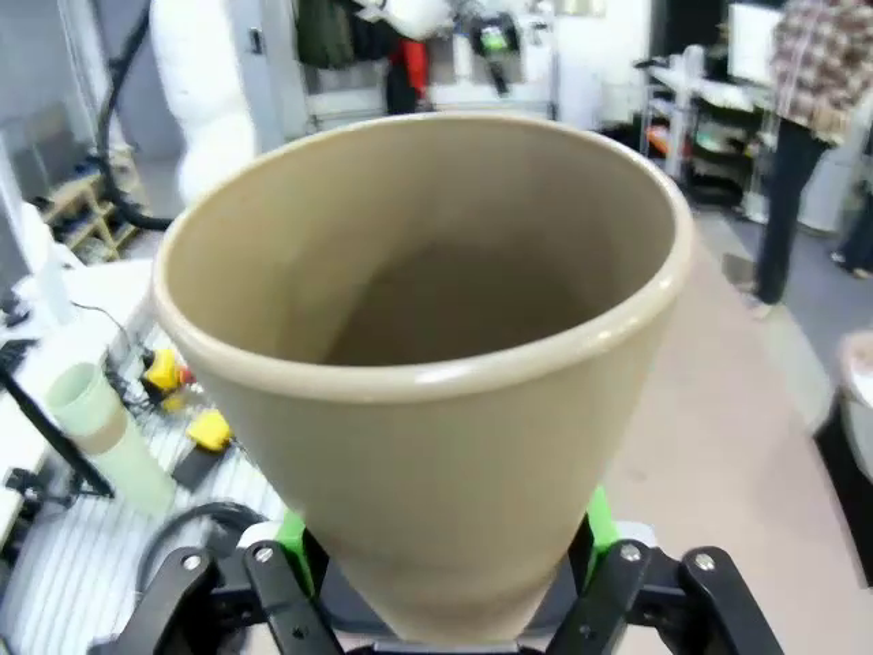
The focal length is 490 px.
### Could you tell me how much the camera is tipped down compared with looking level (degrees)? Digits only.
40

